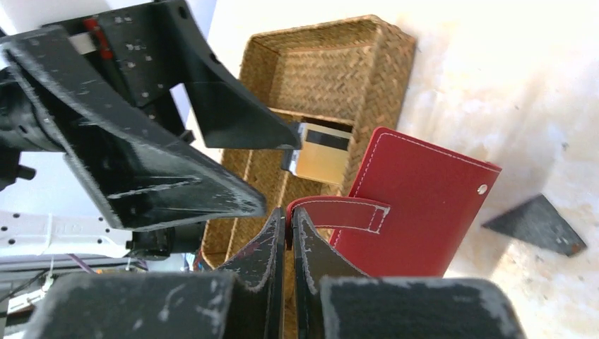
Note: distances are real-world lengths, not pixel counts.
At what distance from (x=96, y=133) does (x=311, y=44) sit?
12.76 inches

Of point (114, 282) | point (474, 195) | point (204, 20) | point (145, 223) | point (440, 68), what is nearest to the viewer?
point (114, 282)

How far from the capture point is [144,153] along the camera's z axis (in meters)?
0.148

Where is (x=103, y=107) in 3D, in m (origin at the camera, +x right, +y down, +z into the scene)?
(-0.085, -0.028, 0.131)

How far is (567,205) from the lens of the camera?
0.693 feet

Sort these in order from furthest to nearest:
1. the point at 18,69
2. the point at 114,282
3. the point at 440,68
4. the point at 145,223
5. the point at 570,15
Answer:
the point at 440,68
the point at 570,15
the point at 145,223
the point at 18,69
the point at 114,282

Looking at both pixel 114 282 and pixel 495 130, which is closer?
pixel 114 282

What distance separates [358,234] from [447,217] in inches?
2.22

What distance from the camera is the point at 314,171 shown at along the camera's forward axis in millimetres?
320

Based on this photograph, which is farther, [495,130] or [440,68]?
[440,68]

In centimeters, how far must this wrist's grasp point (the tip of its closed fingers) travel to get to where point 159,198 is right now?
7.3

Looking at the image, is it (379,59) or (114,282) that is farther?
(379,59)

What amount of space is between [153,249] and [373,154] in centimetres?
48.4

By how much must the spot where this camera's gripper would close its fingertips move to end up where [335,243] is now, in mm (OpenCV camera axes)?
(26, 24, 39)

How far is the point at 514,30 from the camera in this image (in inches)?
9.74

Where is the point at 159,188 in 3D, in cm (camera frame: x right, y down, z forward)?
(-7.0, 0.8, 15.3)

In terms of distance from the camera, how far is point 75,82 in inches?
4.96

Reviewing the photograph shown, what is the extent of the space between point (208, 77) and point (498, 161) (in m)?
0.232

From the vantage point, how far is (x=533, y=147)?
23.0 cm

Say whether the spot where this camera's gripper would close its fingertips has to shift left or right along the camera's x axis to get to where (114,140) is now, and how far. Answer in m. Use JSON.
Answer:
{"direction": "left", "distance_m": 0.088}

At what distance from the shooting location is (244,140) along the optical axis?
0.215 meters

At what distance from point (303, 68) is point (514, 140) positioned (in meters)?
0.292

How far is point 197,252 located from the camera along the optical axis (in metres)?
0.609

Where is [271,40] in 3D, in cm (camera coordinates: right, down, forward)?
(-4.1, -18.8, 43.8)

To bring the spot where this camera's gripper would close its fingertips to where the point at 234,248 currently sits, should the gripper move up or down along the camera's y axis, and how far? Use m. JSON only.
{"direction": "down", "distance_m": 0.090}

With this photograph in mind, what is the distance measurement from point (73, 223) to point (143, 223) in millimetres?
391

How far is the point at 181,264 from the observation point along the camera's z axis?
2.265 feet
